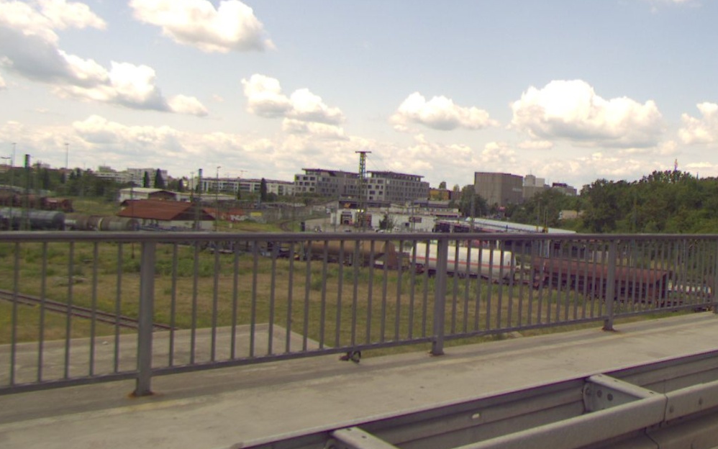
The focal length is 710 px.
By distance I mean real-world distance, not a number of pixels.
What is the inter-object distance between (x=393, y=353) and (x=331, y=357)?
3709 millimetres

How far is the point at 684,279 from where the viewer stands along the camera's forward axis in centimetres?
808

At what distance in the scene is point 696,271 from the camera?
816 cm

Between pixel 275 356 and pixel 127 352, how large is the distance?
811 centimetres

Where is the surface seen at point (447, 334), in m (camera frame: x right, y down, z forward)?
(6.33, 7.45, 50.06)

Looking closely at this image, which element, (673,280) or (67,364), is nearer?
(673,280)

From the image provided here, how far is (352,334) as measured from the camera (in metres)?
48.2

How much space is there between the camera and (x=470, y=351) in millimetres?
44158

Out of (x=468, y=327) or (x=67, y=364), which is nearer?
(x=67, y=364)

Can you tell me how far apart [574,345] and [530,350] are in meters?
3.74

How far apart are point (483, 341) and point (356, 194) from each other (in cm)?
3578

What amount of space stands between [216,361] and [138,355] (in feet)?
14.4

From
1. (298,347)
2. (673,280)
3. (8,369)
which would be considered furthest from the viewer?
(298,347)

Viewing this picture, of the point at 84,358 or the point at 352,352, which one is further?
the point at 352,352

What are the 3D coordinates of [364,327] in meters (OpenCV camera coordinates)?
(0.53, 7.07, 51.41)

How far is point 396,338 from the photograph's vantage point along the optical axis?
156 ft

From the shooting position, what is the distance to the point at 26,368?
127 ft

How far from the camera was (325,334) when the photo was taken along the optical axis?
4807 cm

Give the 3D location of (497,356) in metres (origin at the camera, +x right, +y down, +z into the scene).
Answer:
(8.50, 7.75, 42.99)

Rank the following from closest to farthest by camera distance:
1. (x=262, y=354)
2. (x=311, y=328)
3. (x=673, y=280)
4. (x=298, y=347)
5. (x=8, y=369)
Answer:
(x=673, y=280)
(x=8, y=369)
(x=262, y=354)
(x=298, y=347)
(x=311, y=328)

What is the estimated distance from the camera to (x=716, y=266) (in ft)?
27.7

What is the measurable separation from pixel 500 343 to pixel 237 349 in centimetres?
1680

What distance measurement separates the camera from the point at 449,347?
45.1 metres
